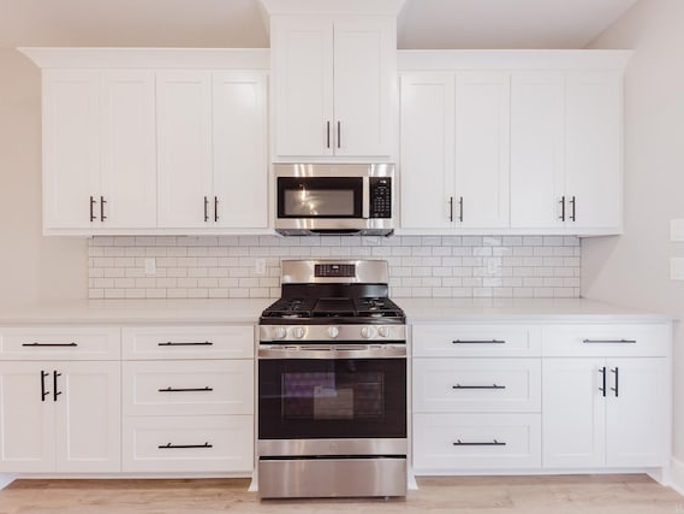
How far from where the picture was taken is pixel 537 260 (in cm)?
310

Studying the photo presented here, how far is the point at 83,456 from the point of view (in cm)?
227

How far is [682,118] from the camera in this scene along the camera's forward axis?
2.27 m

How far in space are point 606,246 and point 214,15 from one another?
9.54 ft

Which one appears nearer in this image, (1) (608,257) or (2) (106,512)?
(2) (106,512)

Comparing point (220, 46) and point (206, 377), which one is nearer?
point (206, 377)

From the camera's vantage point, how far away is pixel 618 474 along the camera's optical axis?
248 cm

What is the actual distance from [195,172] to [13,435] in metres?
1.72

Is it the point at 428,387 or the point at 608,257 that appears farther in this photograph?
the point at 608,257

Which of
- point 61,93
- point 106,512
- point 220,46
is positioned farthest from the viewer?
point 220,46

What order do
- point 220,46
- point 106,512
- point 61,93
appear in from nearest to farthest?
point 106,512
point 61,93
point 220,46

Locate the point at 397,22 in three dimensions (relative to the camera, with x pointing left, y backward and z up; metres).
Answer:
(-0.34, -2.67, 1.45)

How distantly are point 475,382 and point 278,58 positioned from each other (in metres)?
2.14

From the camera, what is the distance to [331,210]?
256 cm

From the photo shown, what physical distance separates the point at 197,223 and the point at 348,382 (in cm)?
133

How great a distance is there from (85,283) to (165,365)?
4.04 ft

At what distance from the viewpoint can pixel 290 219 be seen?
8.39 ft

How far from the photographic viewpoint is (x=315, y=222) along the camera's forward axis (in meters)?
2.56

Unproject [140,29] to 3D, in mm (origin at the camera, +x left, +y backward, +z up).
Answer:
(1327, -2821, 1493)

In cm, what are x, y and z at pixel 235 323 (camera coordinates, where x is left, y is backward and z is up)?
(57, -229, -35)

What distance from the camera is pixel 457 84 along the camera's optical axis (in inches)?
105

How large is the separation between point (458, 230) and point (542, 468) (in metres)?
1.42

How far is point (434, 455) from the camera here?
2.34 m
